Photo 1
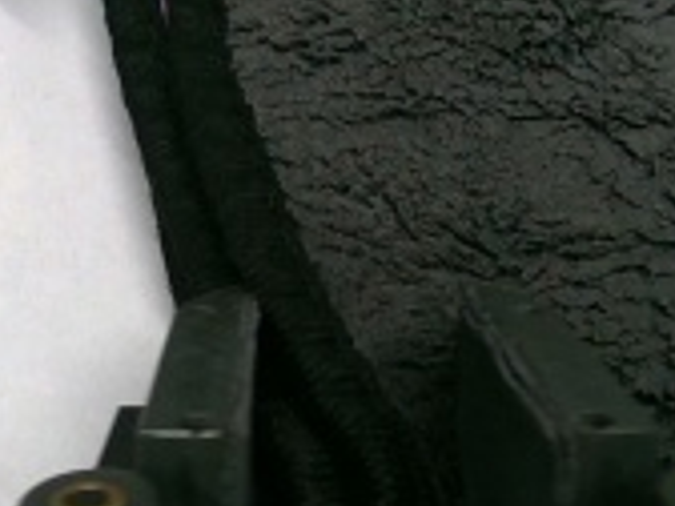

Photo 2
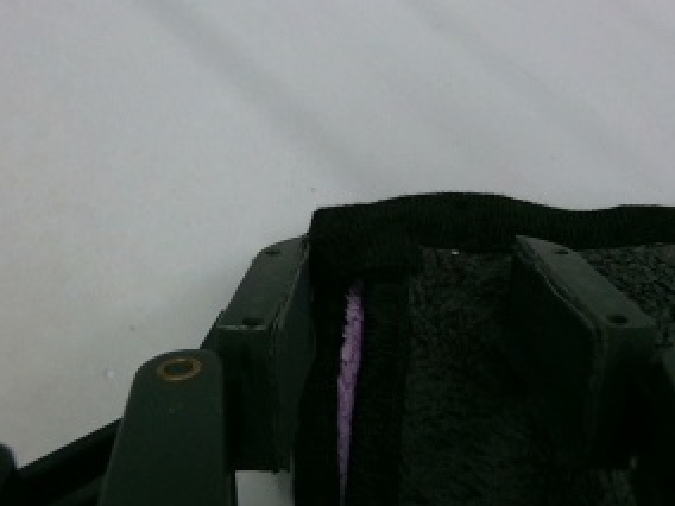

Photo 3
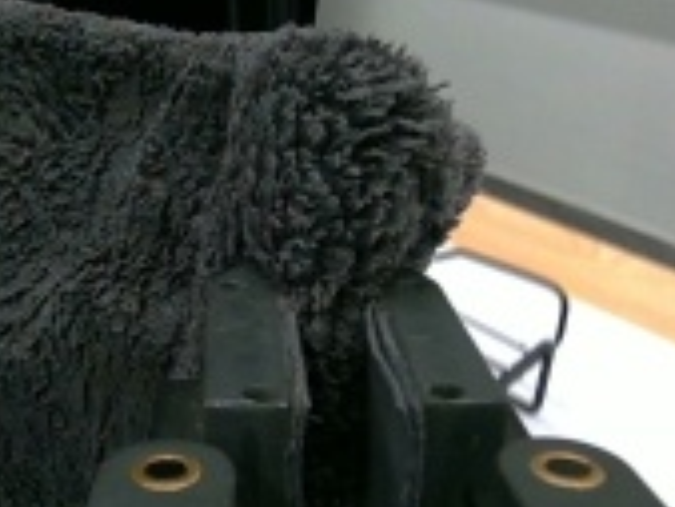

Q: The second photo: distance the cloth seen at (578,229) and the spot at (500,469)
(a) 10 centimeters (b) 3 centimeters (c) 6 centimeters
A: c
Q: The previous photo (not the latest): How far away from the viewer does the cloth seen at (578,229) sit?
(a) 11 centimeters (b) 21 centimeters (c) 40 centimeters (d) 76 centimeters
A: a
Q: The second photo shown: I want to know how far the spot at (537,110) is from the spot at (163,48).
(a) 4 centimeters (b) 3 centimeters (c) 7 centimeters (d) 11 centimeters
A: d
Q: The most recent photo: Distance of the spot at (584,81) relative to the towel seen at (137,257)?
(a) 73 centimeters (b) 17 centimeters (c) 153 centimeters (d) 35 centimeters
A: c
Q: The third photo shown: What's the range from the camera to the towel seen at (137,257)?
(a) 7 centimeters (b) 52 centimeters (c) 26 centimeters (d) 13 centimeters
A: d
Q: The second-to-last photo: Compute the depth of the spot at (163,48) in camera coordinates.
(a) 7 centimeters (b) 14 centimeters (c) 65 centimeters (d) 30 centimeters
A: b
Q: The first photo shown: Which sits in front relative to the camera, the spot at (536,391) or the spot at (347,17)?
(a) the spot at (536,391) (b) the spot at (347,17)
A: a
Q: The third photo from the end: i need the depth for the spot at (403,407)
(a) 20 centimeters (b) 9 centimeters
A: b
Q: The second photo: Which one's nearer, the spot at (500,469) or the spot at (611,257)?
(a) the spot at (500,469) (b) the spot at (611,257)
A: a
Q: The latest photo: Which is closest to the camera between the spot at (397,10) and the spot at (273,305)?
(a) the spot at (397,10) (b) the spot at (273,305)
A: b
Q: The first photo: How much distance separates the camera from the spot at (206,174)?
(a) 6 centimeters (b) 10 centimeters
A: b
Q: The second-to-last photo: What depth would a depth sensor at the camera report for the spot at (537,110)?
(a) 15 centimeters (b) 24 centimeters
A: a
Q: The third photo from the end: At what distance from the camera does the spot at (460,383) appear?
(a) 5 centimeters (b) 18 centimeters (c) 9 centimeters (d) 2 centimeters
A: c
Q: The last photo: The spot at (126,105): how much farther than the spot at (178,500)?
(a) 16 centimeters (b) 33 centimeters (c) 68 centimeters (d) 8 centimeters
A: d
